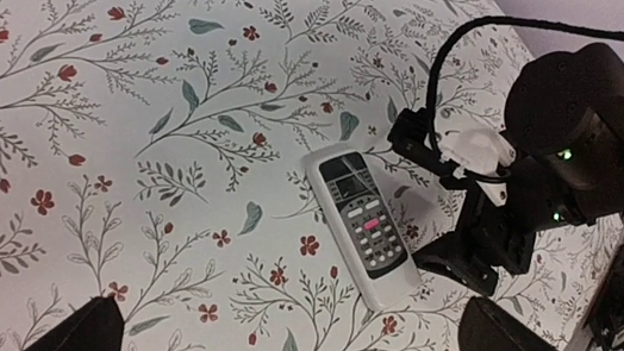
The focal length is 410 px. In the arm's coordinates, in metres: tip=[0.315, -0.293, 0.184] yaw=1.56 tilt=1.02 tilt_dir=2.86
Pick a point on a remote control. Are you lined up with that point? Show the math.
Remote control: pixel (379, 261)
Going straight down, the gripper lands at: (181, 326)
Gap right in the picture ≈ 0.145 m
Gap up in the picture ≈ 0.053 m
Picture right, in the arm's axes = (cos(yaw), sin(yaw)) = (cos(1.56), sin(1.56)) = (0.011, 1.000)
Picture up, in the arm's axes = (-sin(yaw), cos(yaw)) = (-1.000, 0.011)
Move = gap right × picture right + gap up × picture up = 0.145 × (0.011, 1.000) + 0.053 × (-1.000, 0.011) = (-0.051, 0.146) m
New position = tip + move = (0.315, -0.293) + (-0.051, 0.146) = (0.264, -0.147) m
Distance to move = √((-0.051)² + 0.146²) = 0.155 m
Lined up (within 0.02 m)? 0.155 ≥ 0.02, so no
